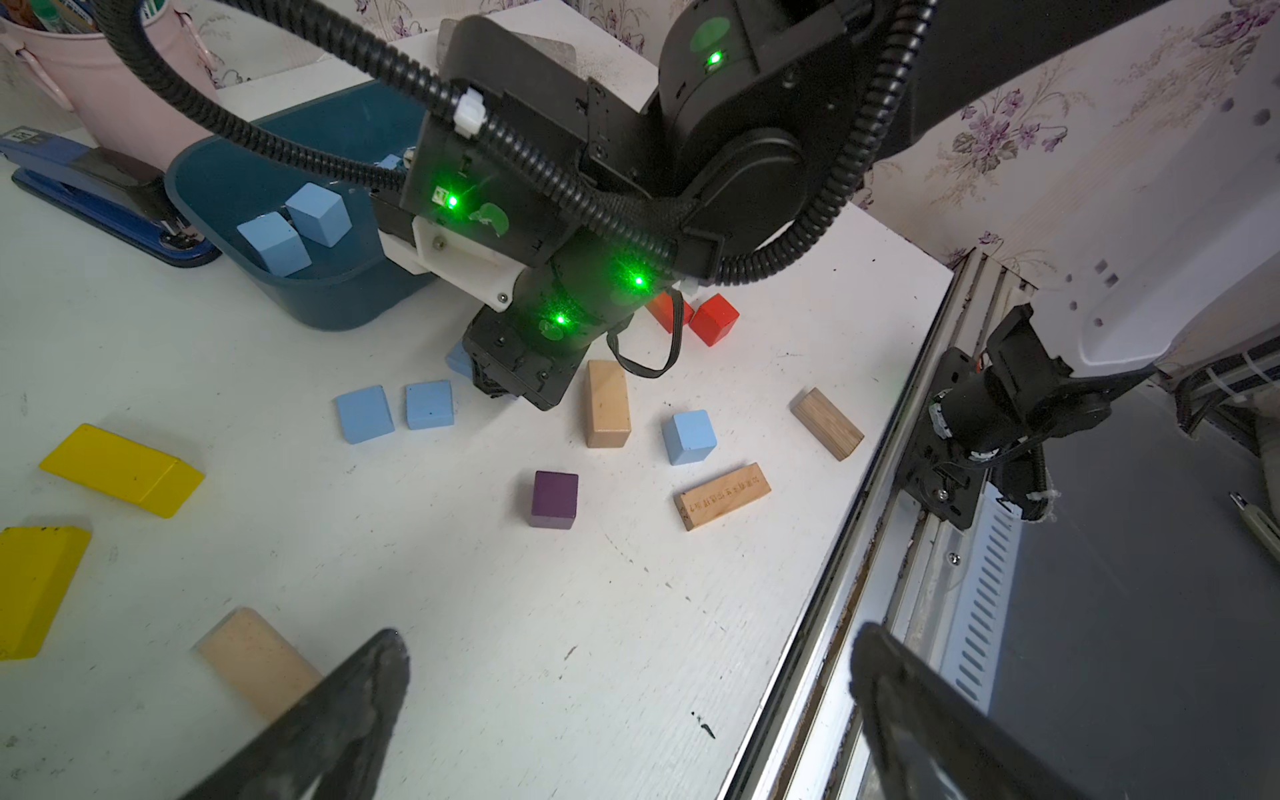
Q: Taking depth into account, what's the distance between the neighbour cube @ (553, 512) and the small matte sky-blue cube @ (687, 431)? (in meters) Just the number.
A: 0.116
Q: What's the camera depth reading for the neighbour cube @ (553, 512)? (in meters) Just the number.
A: 0.296
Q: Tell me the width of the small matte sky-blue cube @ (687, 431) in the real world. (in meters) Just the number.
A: 0.038
